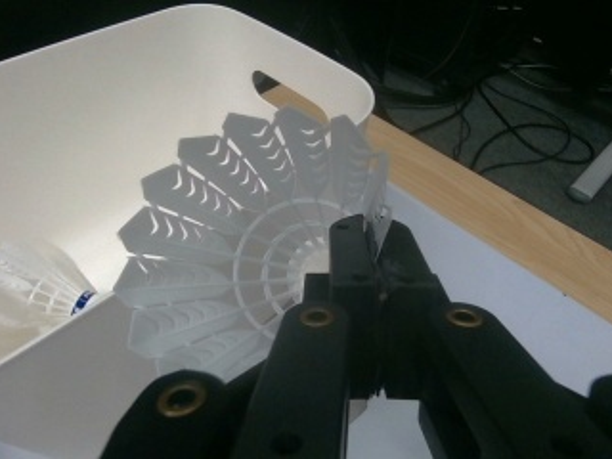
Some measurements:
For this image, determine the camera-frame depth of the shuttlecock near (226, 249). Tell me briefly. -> Roughly 16.3 centimetres from the viewpoint.
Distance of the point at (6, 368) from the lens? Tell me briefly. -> 14.1 centimetres, roughly.
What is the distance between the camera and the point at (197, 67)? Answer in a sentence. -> The camera is 33.5 centimetres from the point at (197, 67).
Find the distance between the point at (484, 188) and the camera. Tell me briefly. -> Close to 42.8 centimetres.
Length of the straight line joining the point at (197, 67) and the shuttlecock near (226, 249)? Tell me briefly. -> Roughly 22.6 centimetres in a straight line.
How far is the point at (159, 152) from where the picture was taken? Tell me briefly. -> 36.1 centimetres.
